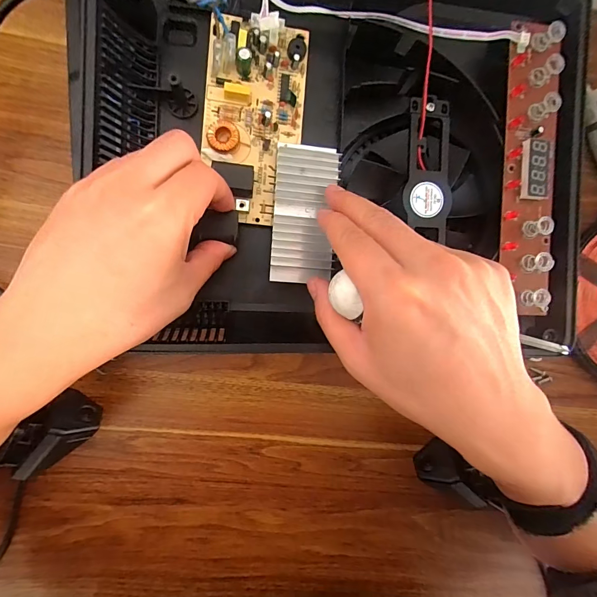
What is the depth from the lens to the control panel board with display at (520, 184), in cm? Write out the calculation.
Edges: (538, 23), (521, 315)
Actual size parallel to the image plane ~ 21.1 cm
Apparent size = sqrt((538 - 521)**2 + (315 - 23)**2) = 292 px
Focal length ~ 360 px
Distance = focal length * actual size / apparent size = 360 * 21.1 / 292 = 26.0 cm
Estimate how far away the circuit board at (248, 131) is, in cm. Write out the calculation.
Edges: (269, 13), (253, 224)
Actual size parallel to the image plane ~ 15.0 cm
Apparent size = sqrt((269 - 253)**2 + (224 - 13)**2) = 212 px
Distance = focal length * actual size / apparent size = 360 * 15.0 / 212 = 25.5 cm
